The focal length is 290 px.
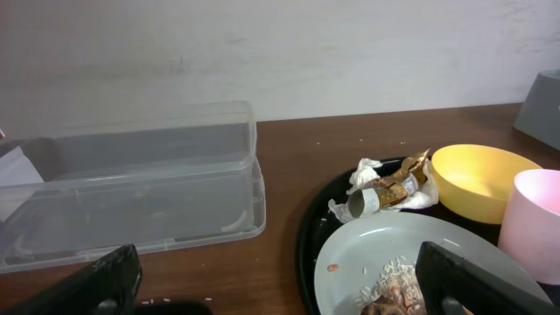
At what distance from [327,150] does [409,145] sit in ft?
0.48

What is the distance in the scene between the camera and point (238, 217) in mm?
331

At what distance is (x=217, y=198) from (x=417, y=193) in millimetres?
238

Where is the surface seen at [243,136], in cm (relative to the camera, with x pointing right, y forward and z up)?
(-6.0, 45.8, 3.4)

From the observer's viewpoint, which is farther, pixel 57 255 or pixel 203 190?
pixel 57 255

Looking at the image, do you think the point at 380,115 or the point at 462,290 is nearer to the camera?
the point at 462,290

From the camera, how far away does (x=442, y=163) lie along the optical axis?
38.1 cm

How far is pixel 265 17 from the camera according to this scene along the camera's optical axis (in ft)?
1.72

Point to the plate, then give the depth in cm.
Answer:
(384, 254), 29.2 cm

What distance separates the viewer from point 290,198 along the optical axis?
0.39 m

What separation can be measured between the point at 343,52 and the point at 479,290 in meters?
0.56

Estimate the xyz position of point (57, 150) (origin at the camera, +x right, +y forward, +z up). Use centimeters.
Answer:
(-34.1, 42.9, 1.3)

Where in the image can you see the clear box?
(131,189)

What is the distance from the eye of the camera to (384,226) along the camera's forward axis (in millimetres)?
312

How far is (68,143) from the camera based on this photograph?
0.43 meters

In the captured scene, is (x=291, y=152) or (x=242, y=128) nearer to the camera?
(x=242, y=128)

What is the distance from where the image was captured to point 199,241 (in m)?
0.33

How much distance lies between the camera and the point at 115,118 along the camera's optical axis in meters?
0.60

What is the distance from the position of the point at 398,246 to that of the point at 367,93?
395mm
